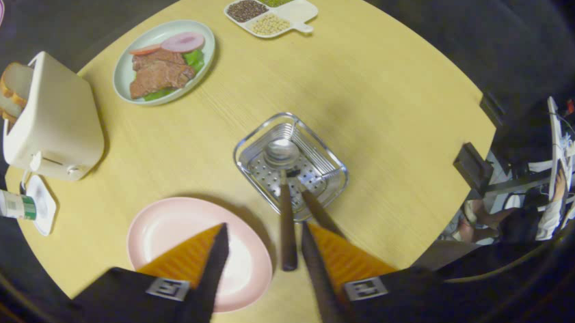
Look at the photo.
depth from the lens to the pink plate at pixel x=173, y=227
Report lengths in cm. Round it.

27

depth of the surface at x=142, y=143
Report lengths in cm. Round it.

29

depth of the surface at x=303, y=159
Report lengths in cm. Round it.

29

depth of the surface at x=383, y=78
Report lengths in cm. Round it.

34

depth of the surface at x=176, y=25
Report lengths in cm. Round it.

31

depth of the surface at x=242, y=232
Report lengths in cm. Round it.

27

